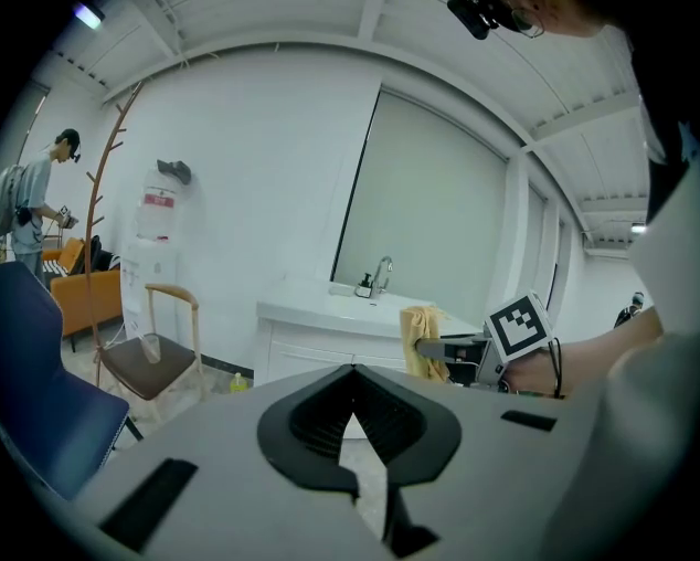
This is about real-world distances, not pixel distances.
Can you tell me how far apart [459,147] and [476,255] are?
41.13 inches

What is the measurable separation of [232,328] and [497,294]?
225.8cm

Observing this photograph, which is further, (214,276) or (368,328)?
(214,276)

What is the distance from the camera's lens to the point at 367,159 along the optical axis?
3.430 feet

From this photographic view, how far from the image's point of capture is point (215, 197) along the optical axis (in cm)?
81.9

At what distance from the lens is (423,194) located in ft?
3.736

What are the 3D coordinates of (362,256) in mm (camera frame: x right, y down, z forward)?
(87, -163, 1126)

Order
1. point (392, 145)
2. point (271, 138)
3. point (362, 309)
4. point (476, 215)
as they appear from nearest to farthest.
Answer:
1. point (362, 309)
2. point (271, 138)
3. point (392, 145)
4. point (476, 215)

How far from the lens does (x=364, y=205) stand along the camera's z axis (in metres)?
1.086

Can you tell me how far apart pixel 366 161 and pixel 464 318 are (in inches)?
62.34

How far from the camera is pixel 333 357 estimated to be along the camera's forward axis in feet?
1.814

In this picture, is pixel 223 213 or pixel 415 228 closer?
pixel 223 213

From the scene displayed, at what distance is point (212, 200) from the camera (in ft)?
2.686

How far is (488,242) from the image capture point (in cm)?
130.8

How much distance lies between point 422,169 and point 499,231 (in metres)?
1.046

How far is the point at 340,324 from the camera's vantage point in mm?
503

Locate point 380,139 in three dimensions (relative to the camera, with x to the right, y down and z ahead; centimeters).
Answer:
(23.2, -107.9, 103.7)
